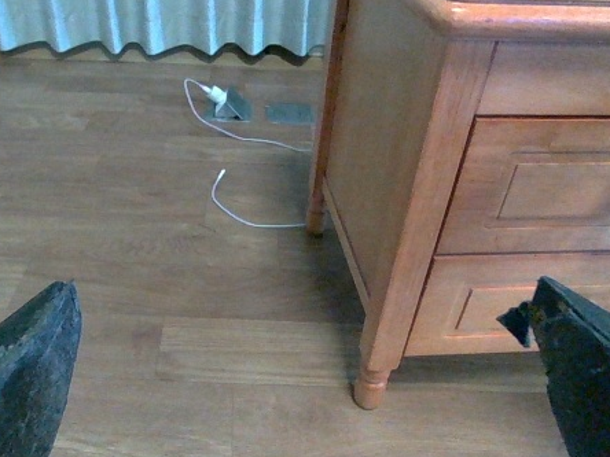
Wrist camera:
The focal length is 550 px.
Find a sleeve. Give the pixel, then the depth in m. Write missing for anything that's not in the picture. missing
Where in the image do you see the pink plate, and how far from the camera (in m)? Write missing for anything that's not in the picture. missing
At which pixel can you see a wooden nightstand, and how far away, in m? Write missing for anything that's not in the picture. (x=408, y=131), 0.485m
